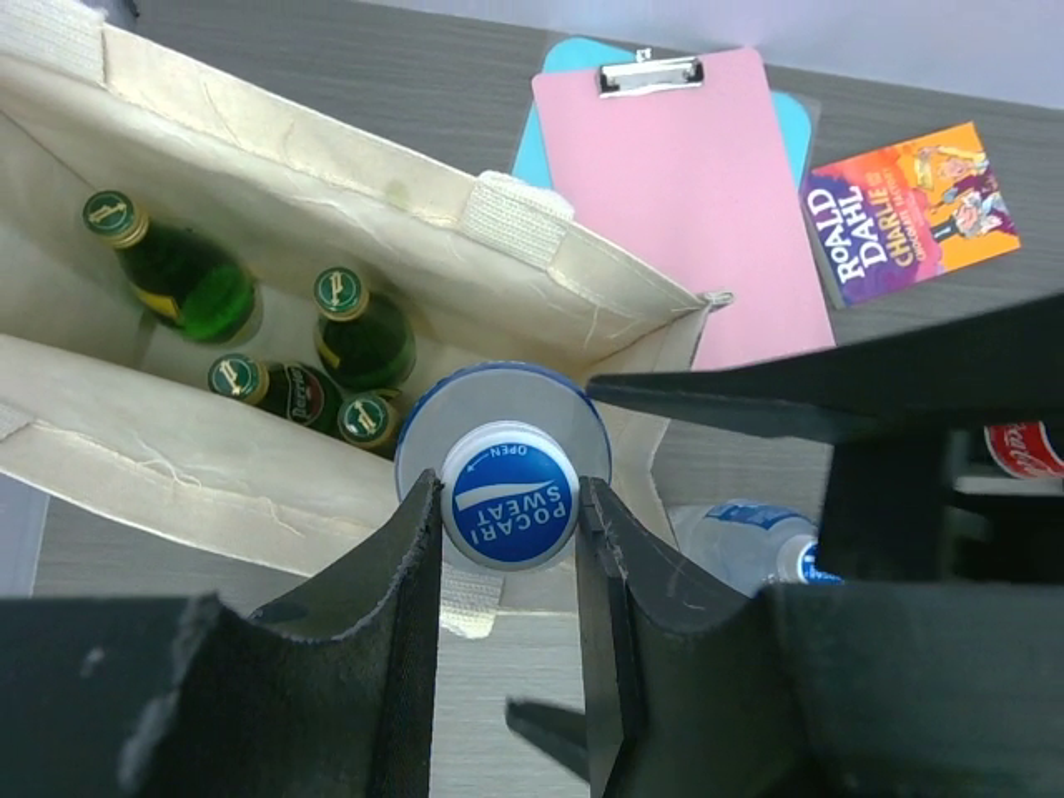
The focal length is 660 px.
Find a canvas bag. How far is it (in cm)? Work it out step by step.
Position in the image: (112, 424)
Edge pixels: (199, 547), (365, 134)
Apparent size = sqrt((365 - 199)^2 + (547 - 134)^2) = 445 px
Real size: about 16.7 cm
Distance = focal length * real size / apparent size = 660 * 16.7 / 445 = 24.8 cm
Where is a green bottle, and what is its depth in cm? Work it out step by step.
Position in the image: (193, 286)
Edge pixels: (146, 306), (191, 232)
Apparent size = sqrt((191 - 146)^2 + (306 - 232)^2) = 87 px
Real size: about 5.5 cm
Distance = focal length * real size / apparent size = 660 * 5.5 / 87 = 41.7 cm
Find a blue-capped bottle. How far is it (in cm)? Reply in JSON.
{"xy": [511, 433], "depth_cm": 13.5}
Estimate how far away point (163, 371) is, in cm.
50.2
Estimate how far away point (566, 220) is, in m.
0.254
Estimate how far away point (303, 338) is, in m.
0.523
